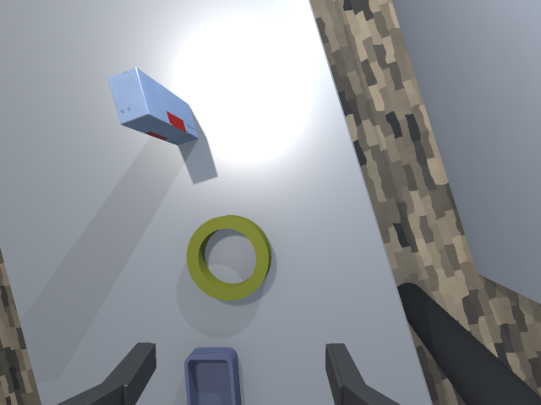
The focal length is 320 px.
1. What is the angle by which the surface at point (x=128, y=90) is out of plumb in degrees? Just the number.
90
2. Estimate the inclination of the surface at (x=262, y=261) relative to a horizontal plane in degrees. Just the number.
0
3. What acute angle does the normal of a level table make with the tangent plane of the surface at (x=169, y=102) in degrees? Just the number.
0
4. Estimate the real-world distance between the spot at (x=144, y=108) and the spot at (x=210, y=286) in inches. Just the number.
8.9
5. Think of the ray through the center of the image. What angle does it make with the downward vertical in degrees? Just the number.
9
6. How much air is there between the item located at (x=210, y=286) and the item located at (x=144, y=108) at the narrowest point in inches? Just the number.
4.3
